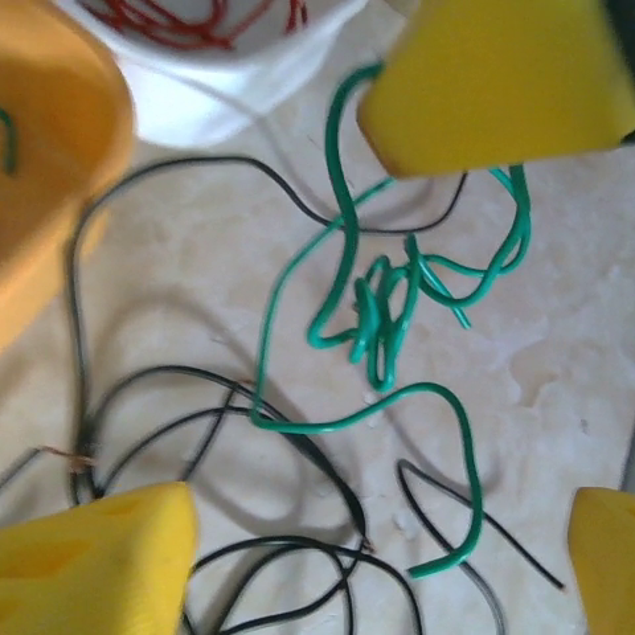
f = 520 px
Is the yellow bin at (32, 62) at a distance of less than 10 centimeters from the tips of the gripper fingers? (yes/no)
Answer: no
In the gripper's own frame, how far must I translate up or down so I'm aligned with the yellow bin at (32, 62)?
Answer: 7.5 centimeters up
